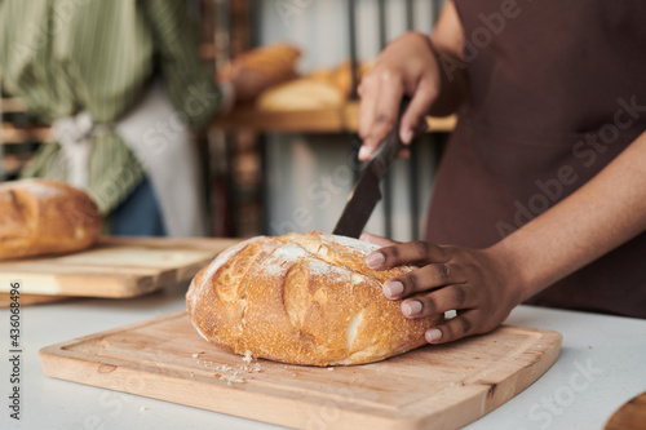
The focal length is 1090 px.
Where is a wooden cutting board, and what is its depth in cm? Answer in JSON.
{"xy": [312, 389], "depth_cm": 99.4}
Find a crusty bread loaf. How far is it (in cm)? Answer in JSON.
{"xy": [302, 301], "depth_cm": 105.9}
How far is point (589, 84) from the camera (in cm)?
138.2
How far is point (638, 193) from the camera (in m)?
1.159
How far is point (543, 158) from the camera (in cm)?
143.4
